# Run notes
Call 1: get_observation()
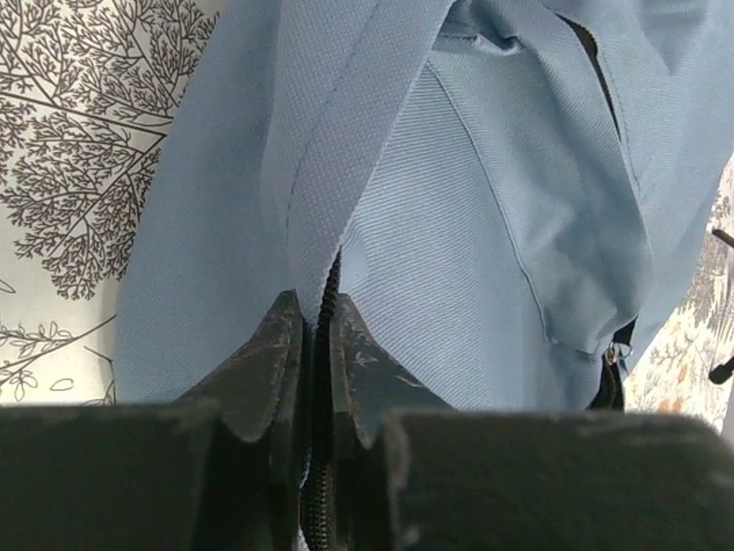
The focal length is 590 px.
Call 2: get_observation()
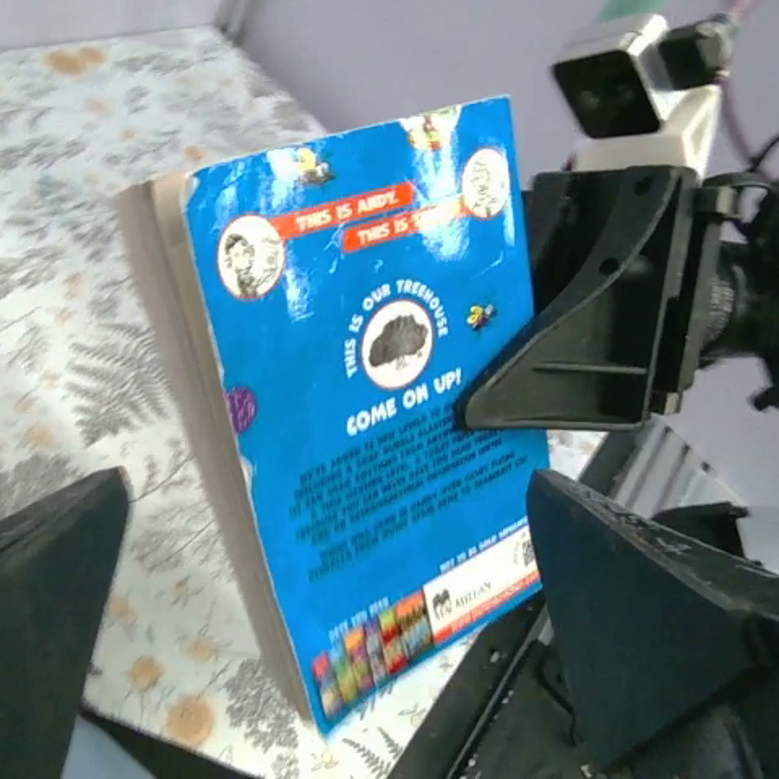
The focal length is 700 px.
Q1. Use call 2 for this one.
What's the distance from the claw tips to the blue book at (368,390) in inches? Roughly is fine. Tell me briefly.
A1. 3 inches, roughly.

